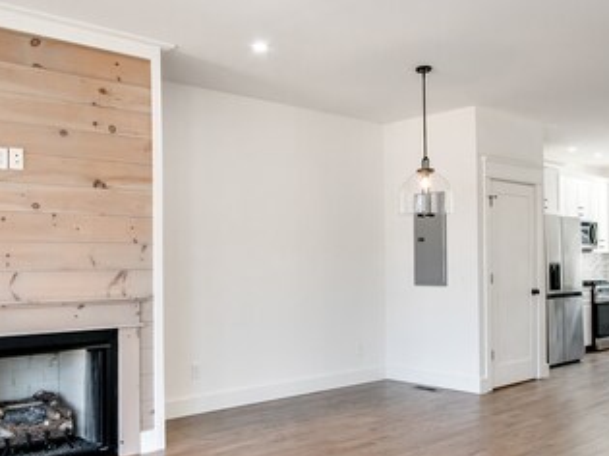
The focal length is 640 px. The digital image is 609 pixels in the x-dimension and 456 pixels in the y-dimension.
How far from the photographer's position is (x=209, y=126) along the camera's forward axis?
534cm

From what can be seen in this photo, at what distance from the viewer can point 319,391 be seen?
235 inches

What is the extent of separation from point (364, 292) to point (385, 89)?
83.7 inches

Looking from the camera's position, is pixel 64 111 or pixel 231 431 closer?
pixel 64 111

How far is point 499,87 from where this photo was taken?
17.9 feet

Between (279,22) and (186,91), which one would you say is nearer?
(279,22)

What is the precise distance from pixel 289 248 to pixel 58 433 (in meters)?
2.69

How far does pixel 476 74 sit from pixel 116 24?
8.94 feet

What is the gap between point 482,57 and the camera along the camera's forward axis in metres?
4.62

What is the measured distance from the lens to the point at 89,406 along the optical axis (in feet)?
13.0

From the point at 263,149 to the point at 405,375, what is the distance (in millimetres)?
2729

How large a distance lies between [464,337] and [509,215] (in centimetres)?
131

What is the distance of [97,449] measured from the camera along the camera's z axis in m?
3.85

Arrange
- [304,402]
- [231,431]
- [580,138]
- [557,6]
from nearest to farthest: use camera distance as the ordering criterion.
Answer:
[557,6] → [231,431] → [304,402] → [580,138]

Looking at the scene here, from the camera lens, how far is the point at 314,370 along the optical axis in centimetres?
602

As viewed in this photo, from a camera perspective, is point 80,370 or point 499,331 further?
point 499,331

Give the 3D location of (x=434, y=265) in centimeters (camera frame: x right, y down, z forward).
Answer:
(125, 38, 632)

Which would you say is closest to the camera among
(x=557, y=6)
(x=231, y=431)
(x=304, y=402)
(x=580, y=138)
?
(x=557, y=6)

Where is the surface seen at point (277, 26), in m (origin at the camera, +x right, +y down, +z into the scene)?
(-0.18, -1.24, 3.97)

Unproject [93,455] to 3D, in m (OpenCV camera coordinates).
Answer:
(-1.32, 1.42, 3.83)

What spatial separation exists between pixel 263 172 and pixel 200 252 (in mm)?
995

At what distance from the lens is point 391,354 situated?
263 inches

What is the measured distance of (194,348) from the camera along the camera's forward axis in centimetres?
512
